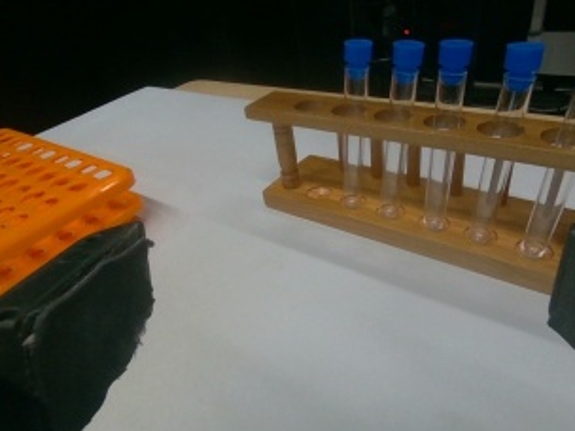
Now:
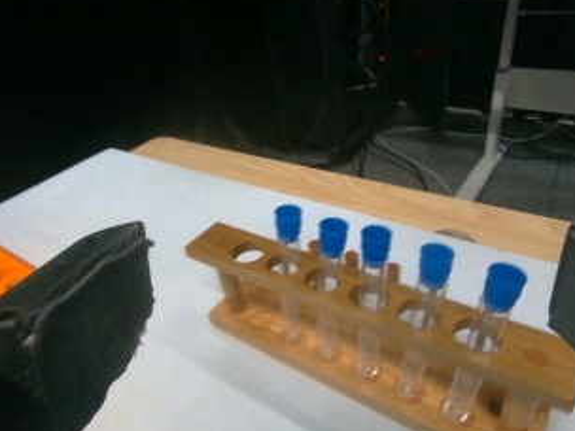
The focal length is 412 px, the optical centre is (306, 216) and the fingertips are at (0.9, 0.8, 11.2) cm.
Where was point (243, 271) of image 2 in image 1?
[307, 116]
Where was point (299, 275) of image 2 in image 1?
[367, 114]
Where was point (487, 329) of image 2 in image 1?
out of view
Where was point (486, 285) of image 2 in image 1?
out of view
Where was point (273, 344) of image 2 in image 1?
[332, 210]
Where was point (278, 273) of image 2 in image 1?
[345, 114]
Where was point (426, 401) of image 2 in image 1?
[500, 243]
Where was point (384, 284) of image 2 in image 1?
[458, 112]
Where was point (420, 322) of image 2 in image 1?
[503, 133]
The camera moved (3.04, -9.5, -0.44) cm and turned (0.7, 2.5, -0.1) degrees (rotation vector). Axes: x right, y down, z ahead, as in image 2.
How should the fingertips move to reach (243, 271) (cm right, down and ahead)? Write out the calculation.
In image 1: (307, 116)
Lens distortion: small
Corrected for the turn = (307, 116) rotated by (-0.7, -2.5, 0.1) degrees = (289, 121)
Parallax in y = 121 - 271 = -150 px
Pixels from centre = 121 - 216 = -95 px
Depth = (focal length * move down - pixels from centre * move ahead) / parallax = (412 * (-9.5) - (-95) * (-0.44)) / (-150) = (-3914 - 41.8) / (-150) = -3955.8 / (-150) = 26.4 cm
Right of the camera = (x - centre x) * depth / focal length = (243 - 306) * 26.4 / 412 = -4.0 cm
Down from the camera = (y - centre y) * depth / focal length = (271 - 216) * 26.4 / 412 = 3.5 cm
Offset = (right, down, depth) - fingertips = (-4.0, 3.5, 26.4) - (0.9, 0.8, 11.2) = (-4.9, 2.7, 15.2) cm
Is that point where the fingertips would close? no
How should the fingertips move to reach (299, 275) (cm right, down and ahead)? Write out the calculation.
In image 1: (367, 114)
Lens distortion: small
Corrected for the turn = (367, 114) rotated by (-0.7, -2.5, 0.1) degrees = (349, 120)
Parallax in y = 120 - 275 = -155 px
Pixels from centre = 120 - 216 = -96 px
Depth = (focal length * move down - pixels from centre * move ahead) / parallax = (412 * (-9.5) - (-96) * (-0.44)) / (-155) = (-3914 - 42.24) / (-155) = -3956.24 / (-155) = 25.5 cm
Right of the camera = (x - centre x) * depth / focal length = (299 - 306) * 25.5 / 412 = -0.4 cm
Down from the camera = (y - centre y) * depth / focal length = (275 - 216) * 25.5 / 412 = 3.7 cm
Offset = (right, down, depth) - fingertips = (-0.4, 3.7, 25.5) - (0.9, 0.8, 11.2) = (-1.3, 2.9, 14.3) cm
Is that point where the fingertips would close? no
